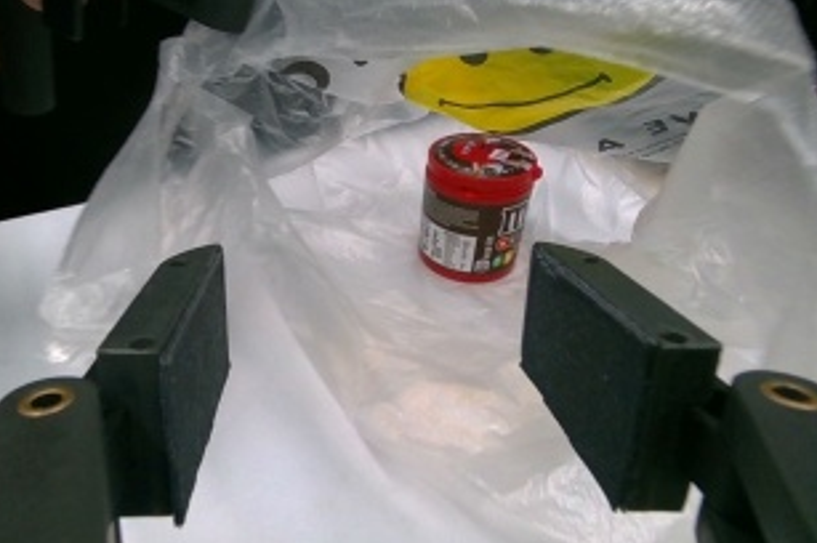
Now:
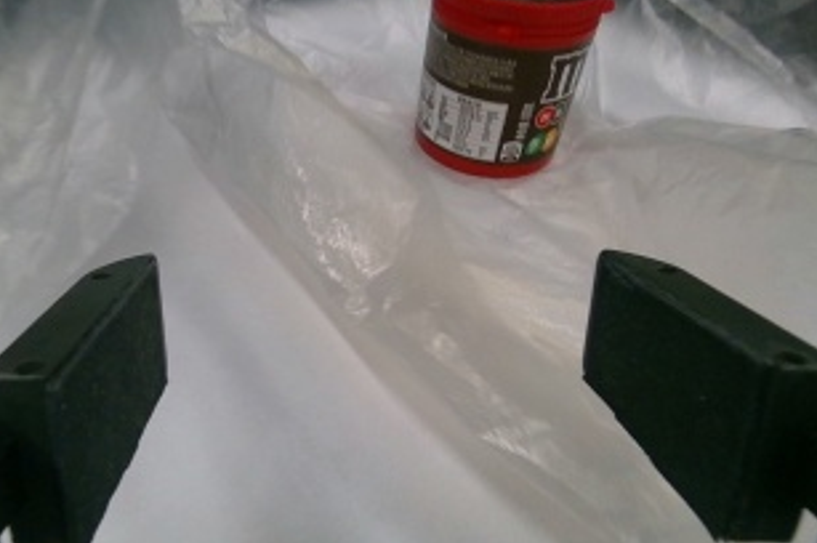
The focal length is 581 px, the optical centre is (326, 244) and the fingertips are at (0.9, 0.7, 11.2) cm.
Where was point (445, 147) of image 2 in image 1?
[438, 262]
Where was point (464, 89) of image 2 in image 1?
[447, 226]
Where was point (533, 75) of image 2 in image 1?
[491, 219]
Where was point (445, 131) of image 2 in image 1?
[437, 252]
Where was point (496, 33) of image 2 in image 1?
[464, 195]
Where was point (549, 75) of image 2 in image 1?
[502, 219]
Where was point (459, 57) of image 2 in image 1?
[443, 207]
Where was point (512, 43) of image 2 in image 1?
[475, 201]
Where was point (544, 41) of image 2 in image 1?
[495, 199]
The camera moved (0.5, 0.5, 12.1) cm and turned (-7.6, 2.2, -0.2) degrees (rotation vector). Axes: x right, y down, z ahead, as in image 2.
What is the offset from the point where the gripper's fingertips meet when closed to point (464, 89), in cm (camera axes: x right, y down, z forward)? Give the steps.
Same point in image 1: (447, 226)
Lens distortion: small
With the camera's turn undone = (447, 226) rotated by (7.6, -2.2, 0.2) degrees = (425, 149)
Shift in y = 149 - 89 = 60 px
Pixels from centre = 149 - 244 = -95 px
Depth = (focal length · move down - pixels from centre · move ahead) / shift = (581 · 0.5 - (-95) · 12.1) / 60 = (290.5 - (-1149.5)) / 60 = 1440 / 60 = 24.0 cm
Right of the camera = (x - centre x) · depth / focal length = (464 - 326) · 24.0 / 581 = 5.7 cm
Down from the camera = (y - centre y) · depth / focal length = (89 - 244) · 24.0 / 581 = -6.4 cm
Offset = (right, down, depth) - fingertips = (5.7, -6.4, 24.0) - (0.9, 0.7, 11.2) = (4.8, -7.1, 12.8) cm
Between the fingers? no
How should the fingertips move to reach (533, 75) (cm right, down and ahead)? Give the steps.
Same point in image 1: (491, 219)
Lens distortion: small
With the camera's turn undone = (491, 219) rotated by (7.6, -2.2, 0.2) degrees = (470, 142)
Shift in y = 142 - 75 = 67 px
Pixels from centre = 142 - 244 = -102 px
Depth = (focal length · move down - pixels from centre · move ahead) / shift = (581 · 0.5 - (-102) · 12.1) / 67 = (290.5 - (-1234.2)) / 67 = 1524.7 / 67 = 22.8 cm
Right of the camera = (x - centre x) · depth / focal length = (533 - 326) · 22.8 / 581 = 8.1 cm
Down from the camera = (y - centre y) · depth / focal length = (75 - 244) · 22.8 / 581 = -6.6 cm
Offset = (right, down, depth) - fingertips = (8.1, -6.6, 22.8) - (0.9, 0.7, 11.2) = (7.2, -7.3, 11.6) cm
Between the fingers? no
